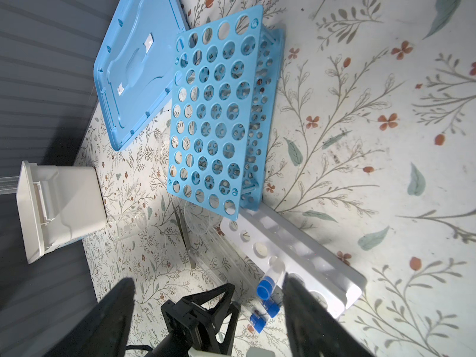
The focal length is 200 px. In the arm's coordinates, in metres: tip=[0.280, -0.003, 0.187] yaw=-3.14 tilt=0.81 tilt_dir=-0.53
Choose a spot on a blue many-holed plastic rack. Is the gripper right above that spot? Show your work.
Blue many-holed plastic rack: pixel (229, 52)
Going straight down, the gripper lands at: (311, 209)
Error right in the picture: about -0.078 m
Error up in the picture: about 0.164 m
Picture right, in the arm's axes = (cos(yaw), sin(yaw)) = (cos(-3.14), sin(-3.14)) = (-1.000, -0.002)
Picture up, in the arm's axes = (-sin(yaw), cos(yaw)) = (0.002, -1.000)
Move = error right * picture right + error up * picture up = -0.078 * (-1.000, -0.002) + 0.164 * (0.002, -1.000) = (0.078, -0.164) m
Goal = tip + move = (0.280, -0.003) + (0.078, -0.164) = (0.358, -0.167) m
Distance to move = sqrt(0.078^2 + (-0.164)^2) = 0.182 m
Lined up (within 0.02 m)? 0.182 >= 0.02, so no
